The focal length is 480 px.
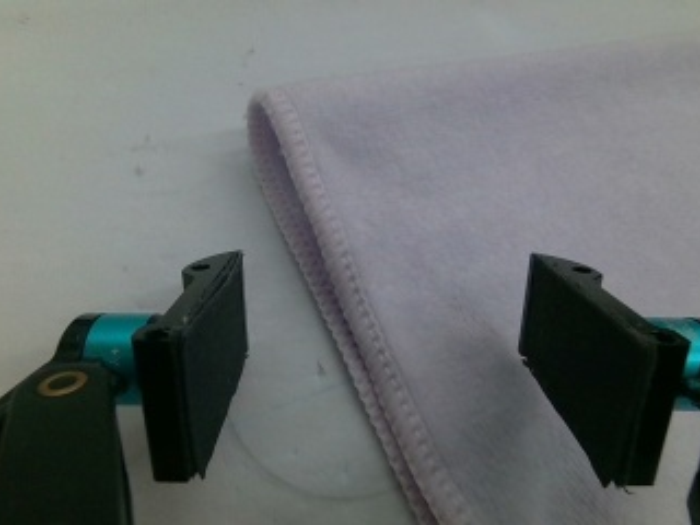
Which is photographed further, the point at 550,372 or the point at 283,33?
the point at 283,33

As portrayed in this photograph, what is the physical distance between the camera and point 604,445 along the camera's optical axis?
0.237ft

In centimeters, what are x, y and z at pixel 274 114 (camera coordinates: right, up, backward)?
(-1.6, 3.2, -10.2)

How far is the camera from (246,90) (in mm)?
151

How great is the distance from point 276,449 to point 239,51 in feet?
0.43

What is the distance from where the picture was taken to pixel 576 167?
0.477 ft

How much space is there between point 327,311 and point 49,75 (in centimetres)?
11.1

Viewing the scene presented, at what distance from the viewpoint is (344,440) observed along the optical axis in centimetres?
10.0

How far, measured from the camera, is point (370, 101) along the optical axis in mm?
116

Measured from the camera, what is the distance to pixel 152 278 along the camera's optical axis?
11.1 cm

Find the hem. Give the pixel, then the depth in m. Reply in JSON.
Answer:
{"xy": [335, 318], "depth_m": 0.111}

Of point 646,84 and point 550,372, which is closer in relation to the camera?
point 550,372

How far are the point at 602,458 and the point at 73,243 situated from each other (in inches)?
4.60

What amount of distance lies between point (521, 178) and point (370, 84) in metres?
0.05

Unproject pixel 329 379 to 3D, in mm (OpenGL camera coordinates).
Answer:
(-5, -26, -107)

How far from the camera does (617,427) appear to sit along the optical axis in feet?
0.23

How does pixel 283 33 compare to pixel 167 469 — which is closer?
pixel 167 469

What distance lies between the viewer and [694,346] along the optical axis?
7.2 centimetres
